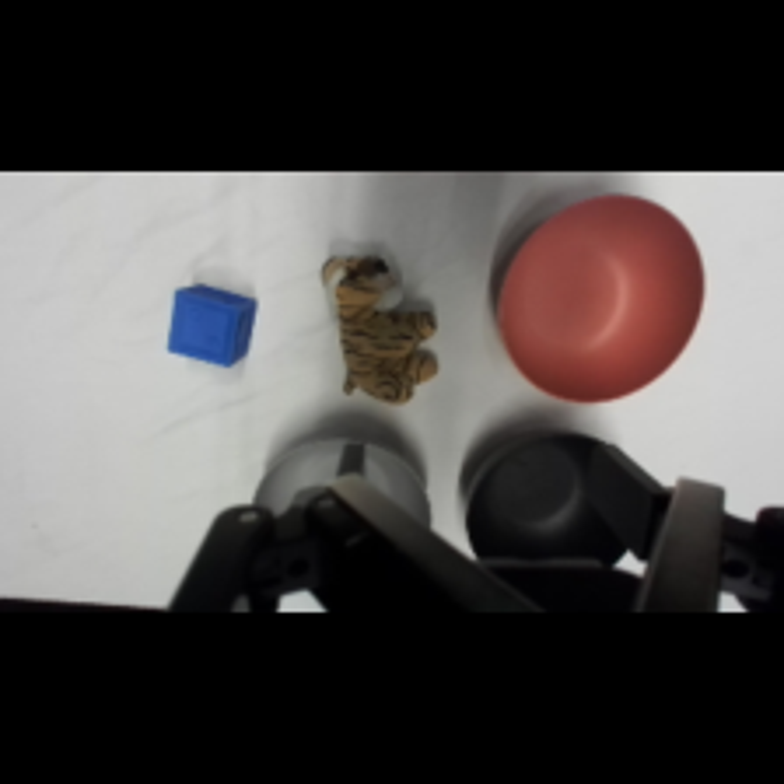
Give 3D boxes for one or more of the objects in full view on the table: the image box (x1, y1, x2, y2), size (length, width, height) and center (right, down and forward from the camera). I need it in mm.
1. tiger plush toy: [322, 259, 438, 406]; [123, 93, 82]; [-8, -58, 384] mm
2. blue cube: [168, 287, 256, 368]; [63, 62, 49]; [-161, -64, 395] mm
3. red bowl: [500, 196, 704, 402]; [172, 168, 56]; [187, -81, 397] mm

